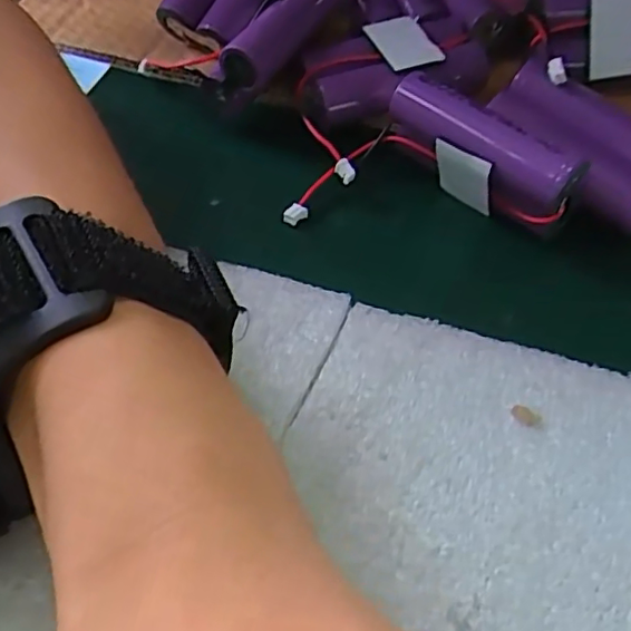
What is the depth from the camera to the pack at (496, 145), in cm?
21.8
